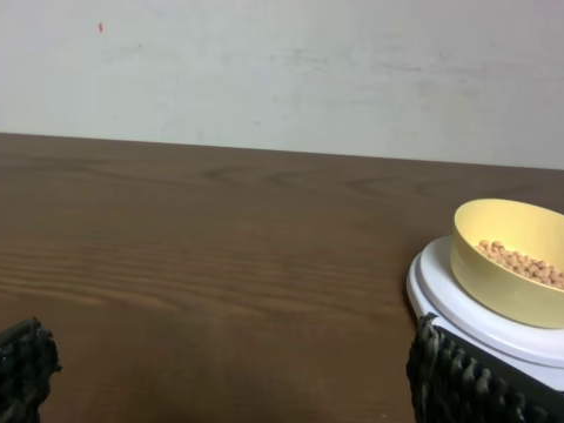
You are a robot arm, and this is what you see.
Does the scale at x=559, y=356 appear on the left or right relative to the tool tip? right
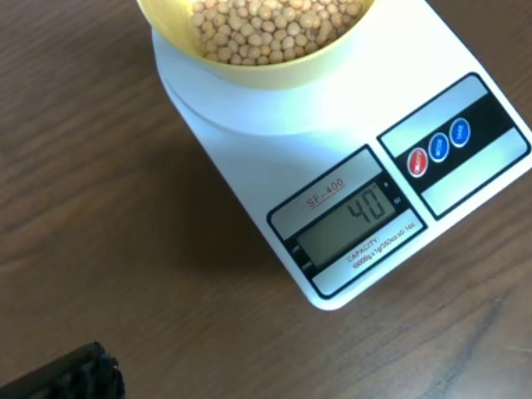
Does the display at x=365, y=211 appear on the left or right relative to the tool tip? right
